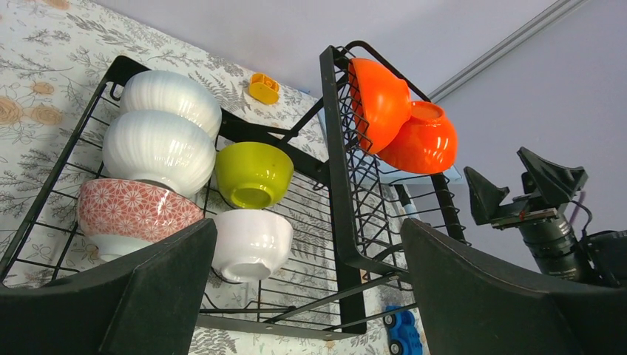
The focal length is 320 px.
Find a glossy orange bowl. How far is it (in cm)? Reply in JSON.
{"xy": [421, 151], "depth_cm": 38.6}
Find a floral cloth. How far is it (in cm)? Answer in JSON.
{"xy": [63, 37], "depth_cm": 42.9}
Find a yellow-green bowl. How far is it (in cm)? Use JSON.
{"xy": [253, 164], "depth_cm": 40.8}
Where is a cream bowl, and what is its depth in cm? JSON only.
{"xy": [157, 148], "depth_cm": 31.3}
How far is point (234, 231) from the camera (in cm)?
34.9
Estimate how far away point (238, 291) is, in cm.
41.8
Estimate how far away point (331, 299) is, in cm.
29.7
